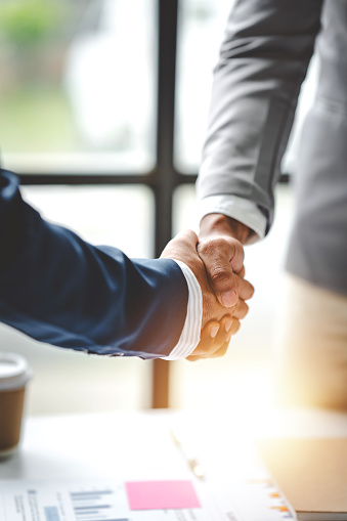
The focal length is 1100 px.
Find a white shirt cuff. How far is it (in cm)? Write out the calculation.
Location: (190, 317)
Edges: (184, 357), (190, 269)
Size in pixels = sqrt((190 - 184)^2 + (357 - 269)^2) = 88 px
Actual size: about 9.3 cm
Distance from the camera = focal length * actual size / size in pixels = 1100 * 9.3 / 88 = 116.2 cm
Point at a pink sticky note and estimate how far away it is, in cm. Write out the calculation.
Location: (162, 494)
Edges: (127, 493), (198, 497)
Size in pixels = sqrt((198 - 127)^2 + (497 - 493)^2) = 71 px
Actual size: about 7.4 cm
Distance from the camera = focal length * actual size / size in pixels = 1100 * 7.4 / 71 = 114.6 cm
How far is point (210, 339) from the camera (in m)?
1.223
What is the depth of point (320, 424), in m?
1.342
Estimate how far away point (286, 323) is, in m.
1.536
